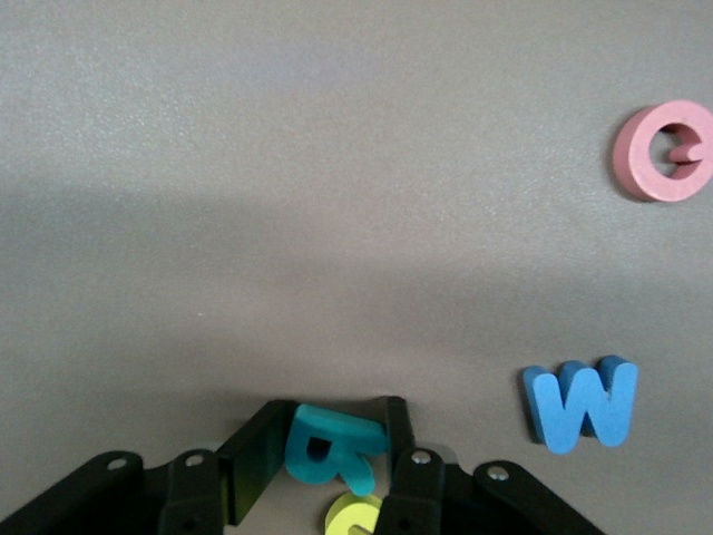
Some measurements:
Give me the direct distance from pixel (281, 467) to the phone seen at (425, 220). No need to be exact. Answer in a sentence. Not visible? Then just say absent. absent
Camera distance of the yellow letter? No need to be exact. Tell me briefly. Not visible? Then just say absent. Looks like 152 millimeters.
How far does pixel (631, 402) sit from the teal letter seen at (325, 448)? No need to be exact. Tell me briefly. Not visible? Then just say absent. Best guess: 110 millimeters.
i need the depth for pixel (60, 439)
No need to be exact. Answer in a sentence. Pixel (60, 439) sits about 149 millimeters away.
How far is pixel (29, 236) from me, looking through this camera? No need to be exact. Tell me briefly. 139 millimeters, roughly.
